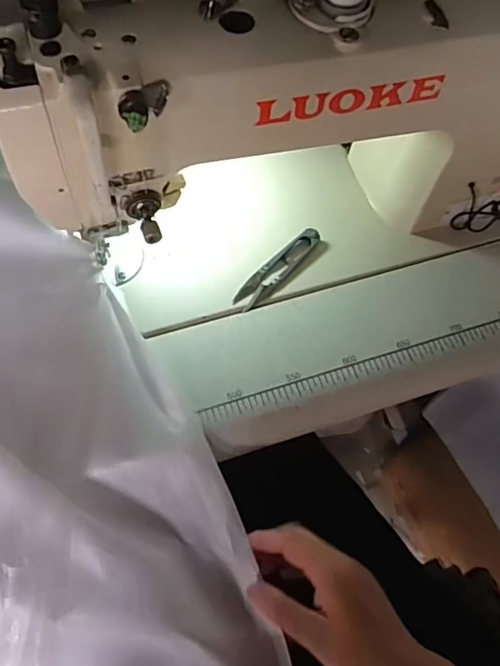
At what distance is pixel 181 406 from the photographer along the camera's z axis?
43.4 cm

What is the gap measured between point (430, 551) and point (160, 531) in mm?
887

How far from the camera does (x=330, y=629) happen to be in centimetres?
40.4

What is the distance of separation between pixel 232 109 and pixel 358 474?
3.484 ft

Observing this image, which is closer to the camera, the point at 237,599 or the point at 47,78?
the point at 47,78

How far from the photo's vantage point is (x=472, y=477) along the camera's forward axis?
84.3 cm

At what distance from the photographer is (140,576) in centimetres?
41.5

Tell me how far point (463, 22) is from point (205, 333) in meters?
0.288

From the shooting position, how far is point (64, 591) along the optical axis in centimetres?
38.3

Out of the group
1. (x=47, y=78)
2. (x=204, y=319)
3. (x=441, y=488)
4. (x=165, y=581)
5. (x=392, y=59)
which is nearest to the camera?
(x=47, y=78)

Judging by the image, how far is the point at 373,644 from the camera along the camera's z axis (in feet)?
1.339

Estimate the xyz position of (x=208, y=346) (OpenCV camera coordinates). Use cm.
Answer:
(-3.6, 0.9, 46.2)

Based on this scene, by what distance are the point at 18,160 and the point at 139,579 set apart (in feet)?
0.995

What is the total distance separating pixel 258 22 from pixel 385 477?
3.496 ft

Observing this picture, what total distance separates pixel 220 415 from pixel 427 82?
28.3 cm

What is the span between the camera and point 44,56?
28.0cm

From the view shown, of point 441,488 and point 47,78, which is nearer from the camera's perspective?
point 47,78

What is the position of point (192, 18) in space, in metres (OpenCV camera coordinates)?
(-0.034, -0.185, 0.305)

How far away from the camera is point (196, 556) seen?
44.0 cm

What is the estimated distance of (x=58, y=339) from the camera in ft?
1.425

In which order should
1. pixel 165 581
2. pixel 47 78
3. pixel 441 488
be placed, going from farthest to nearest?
pixel 441 488, pixel 165 581, pixel 47 78

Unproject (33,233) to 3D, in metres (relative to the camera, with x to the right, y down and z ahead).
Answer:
(-0.181, -0.085, 0.444)

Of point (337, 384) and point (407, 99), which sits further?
point (337, 384)
